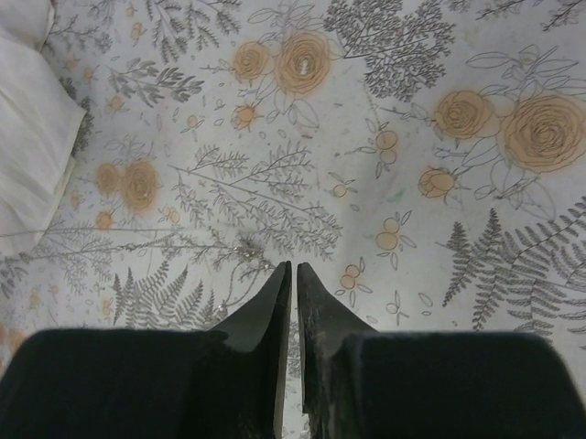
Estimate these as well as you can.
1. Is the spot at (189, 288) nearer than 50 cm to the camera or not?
Yes.
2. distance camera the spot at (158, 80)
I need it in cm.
28.9 cm.
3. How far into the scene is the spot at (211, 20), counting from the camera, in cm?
26.4 cm.
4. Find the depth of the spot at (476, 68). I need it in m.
0.193 m.
